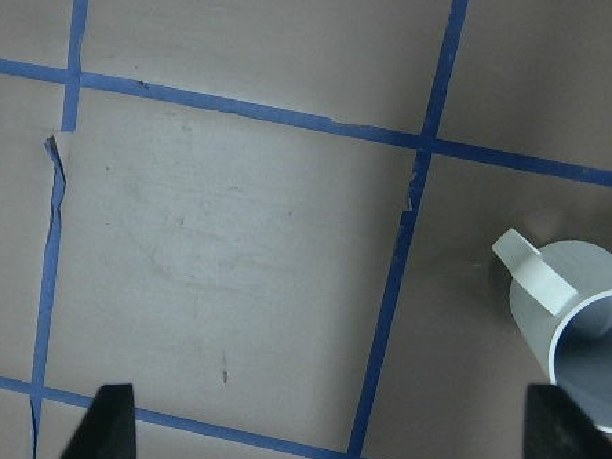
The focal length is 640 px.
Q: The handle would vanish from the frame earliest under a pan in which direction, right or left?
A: left
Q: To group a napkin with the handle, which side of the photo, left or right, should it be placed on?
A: right
